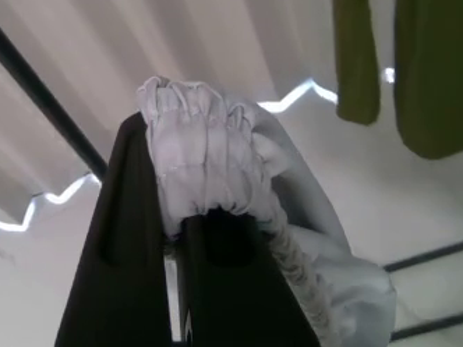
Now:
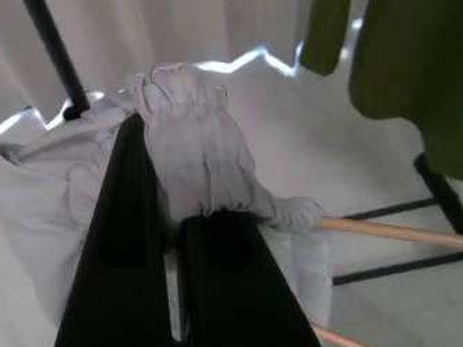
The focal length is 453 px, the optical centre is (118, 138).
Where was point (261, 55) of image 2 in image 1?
[311, 88]
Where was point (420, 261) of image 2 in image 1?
out of view
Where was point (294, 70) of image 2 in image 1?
hidden
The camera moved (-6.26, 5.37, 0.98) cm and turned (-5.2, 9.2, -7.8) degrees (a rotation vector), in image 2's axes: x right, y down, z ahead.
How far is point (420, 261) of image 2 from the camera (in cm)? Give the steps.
Match in image 1: out of view, so can't triangulate
Depth: about 106.6 cm
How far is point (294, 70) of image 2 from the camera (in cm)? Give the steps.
Match in image 1: hidden, so can't triangulate
Depth: about 146.6 cm
